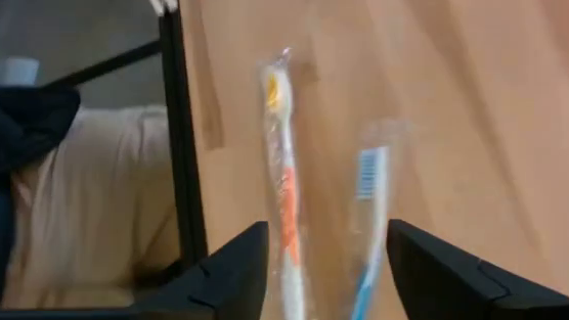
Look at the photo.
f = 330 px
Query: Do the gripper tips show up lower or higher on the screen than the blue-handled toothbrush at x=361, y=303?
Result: Higher.
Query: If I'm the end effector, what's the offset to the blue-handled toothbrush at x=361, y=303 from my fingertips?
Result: Right: 20mm, down: 67mm, forward: 47mm.
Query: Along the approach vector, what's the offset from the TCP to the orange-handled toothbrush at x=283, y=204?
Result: 86mm.
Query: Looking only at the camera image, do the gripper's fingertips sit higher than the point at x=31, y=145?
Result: No.
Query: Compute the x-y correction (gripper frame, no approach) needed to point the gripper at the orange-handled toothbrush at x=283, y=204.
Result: Left: 22mm, down: 28mm.
